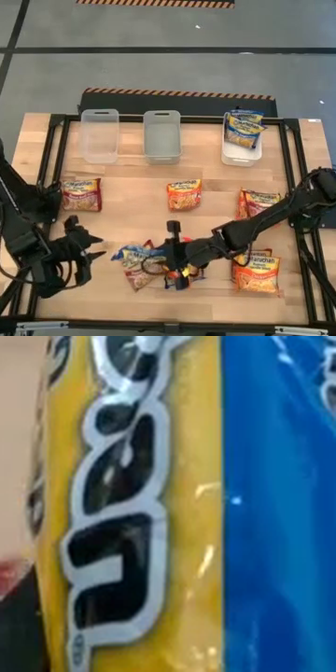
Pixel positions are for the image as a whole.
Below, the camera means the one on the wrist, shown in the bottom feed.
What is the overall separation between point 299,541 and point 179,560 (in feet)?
0.035

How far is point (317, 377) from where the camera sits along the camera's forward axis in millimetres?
72

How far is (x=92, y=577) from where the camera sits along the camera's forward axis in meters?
0.069

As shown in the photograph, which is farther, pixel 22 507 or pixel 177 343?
pixel 22 507

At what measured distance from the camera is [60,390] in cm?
8.1

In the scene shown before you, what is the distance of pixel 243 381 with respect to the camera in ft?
0.229

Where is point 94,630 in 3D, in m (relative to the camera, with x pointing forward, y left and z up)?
(0.067, 0.007, -0.012)

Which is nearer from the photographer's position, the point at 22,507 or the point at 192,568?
the point at 192,568

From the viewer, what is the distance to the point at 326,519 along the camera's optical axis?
0.066 meters

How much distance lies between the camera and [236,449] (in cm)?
6.8

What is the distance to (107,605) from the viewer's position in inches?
2.65

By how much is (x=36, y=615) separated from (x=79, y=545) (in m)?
0.017

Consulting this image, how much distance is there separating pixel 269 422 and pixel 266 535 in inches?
0.44

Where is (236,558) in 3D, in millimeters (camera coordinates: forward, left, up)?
(64, -6, -5)

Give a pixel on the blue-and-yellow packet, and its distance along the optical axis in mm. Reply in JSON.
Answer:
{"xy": [228, 422], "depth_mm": 69}

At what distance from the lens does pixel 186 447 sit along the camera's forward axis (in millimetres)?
68
